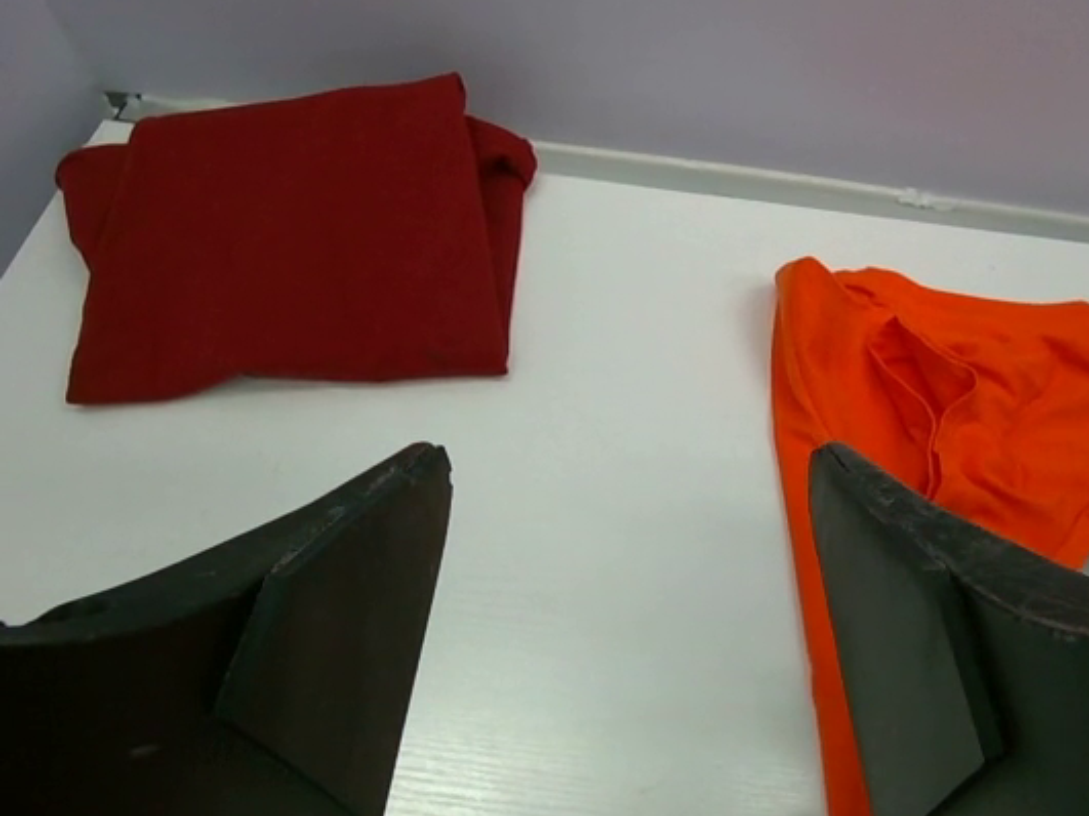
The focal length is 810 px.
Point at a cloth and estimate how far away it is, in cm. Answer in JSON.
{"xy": [331, 234], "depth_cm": 48.8}
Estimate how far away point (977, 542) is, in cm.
9.4
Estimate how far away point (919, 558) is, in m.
0.09
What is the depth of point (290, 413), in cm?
45.7
